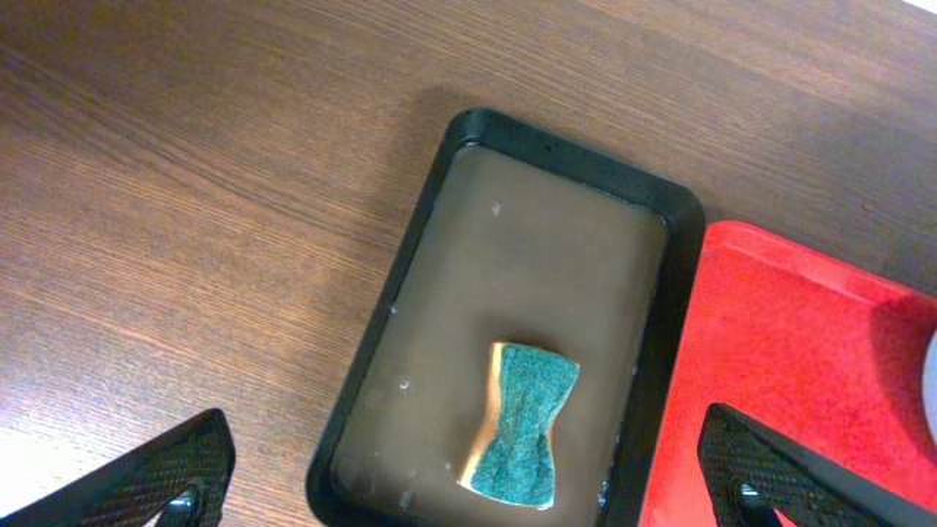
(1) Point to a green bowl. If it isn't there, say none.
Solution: none
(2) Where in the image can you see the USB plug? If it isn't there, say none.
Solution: none
